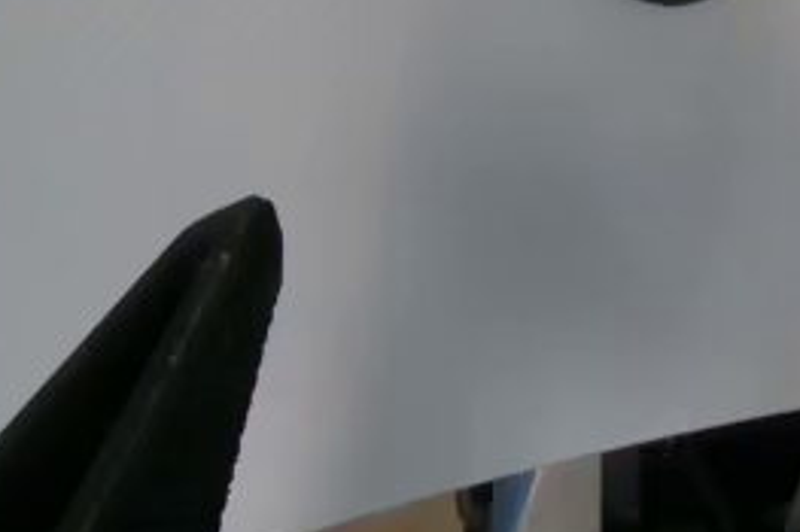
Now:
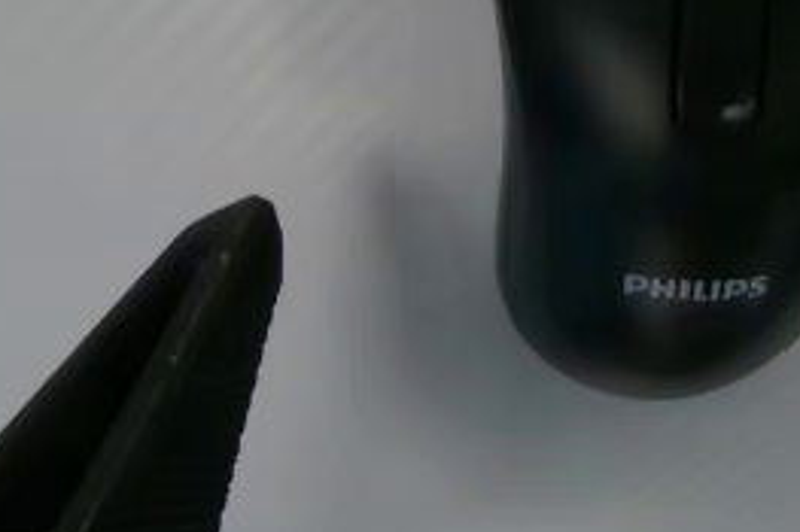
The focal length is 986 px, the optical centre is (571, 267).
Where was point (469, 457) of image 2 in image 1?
[580, 69]
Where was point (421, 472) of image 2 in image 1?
[551, 82]
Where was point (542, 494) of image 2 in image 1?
[626, 95]
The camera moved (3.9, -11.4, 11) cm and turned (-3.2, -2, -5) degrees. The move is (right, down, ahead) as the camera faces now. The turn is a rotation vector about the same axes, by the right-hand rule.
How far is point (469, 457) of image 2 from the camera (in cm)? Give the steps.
In image 1: (580, 69)
Lens distortion: small
Without the rotation = (580, 69) rotated by (3.2, 2, 5) degrees = (635, 14)
Disparity in y = 14 − 457 = -443 px
Pixels from centre = 14 − 267 = -253 px
Depth = (focal length × move down − pixels from centre × move ahead) / disparity = (986 × (-11.4) − (-253) × 11) / (-443) = (-11240.4 − (-2783)) / (-443) = -8457.4 / (-443) = 19.1 cm
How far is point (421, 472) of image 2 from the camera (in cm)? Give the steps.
In image 1: (551, 82)
Lens distortion: small
Without the rotation = (551, 82) rotated by (3.2, 2, 5) degrees = (604, 25)
Disparity in y = 25 − 472 = -447 px
Pixels from centre = 25 − 267 = -242 px
Depth = (focal length × move down − pixels from centre × move ahead) / disparity = (986 × (-11.4) − (-242) × 11) / (-447) = (-11240.4 − (-2662)) / (-447) = -8578.4 / (-447) = 19.2 cm
